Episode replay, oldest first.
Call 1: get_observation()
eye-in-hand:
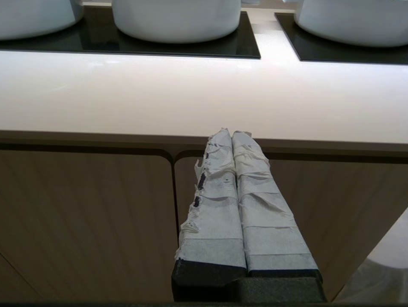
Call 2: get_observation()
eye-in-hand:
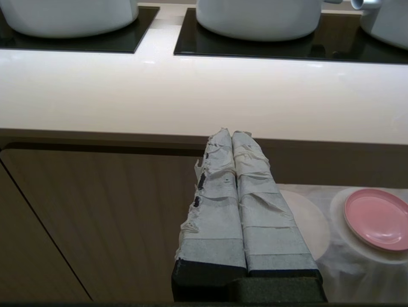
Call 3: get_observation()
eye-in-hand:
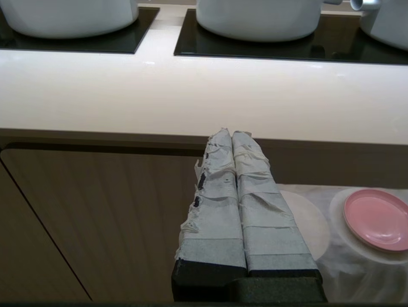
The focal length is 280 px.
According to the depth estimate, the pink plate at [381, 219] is 76.4 cm from the camera.
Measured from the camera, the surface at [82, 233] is 55.7 cm away.
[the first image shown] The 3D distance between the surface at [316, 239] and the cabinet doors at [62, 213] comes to 48.2 cm.
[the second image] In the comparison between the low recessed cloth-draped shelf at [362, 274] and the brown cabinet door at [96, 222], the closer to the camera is the brown cabinet door.
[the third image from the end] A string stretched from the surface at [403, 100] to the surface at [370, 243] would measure 28.3 cm.
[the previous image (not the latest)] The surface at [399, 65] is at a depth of 57.2 cm.
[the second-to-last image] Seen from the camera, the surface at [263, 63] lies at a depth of 56.4 cm.
